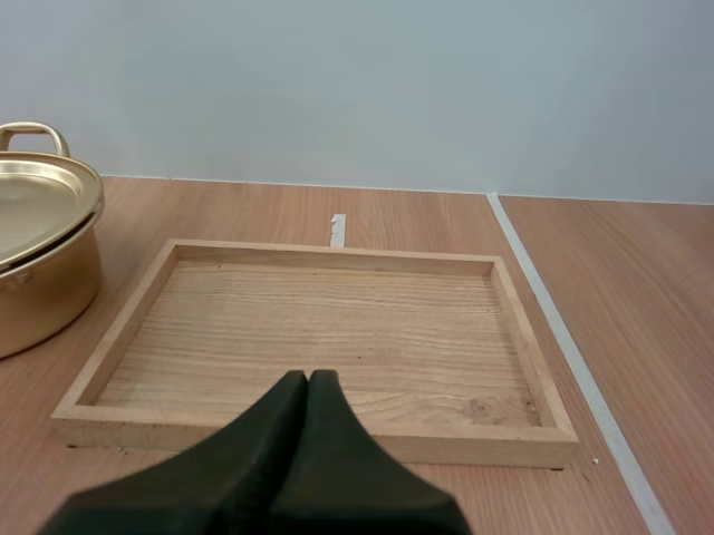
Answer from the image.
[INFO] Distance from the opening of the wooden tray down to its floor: 16 millimeters
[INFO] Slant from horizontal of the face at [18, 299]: 77°
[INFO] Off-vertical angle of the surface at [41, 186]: 85°
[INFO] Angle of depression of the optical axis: 37°
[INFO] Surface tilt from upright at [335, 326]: 89°
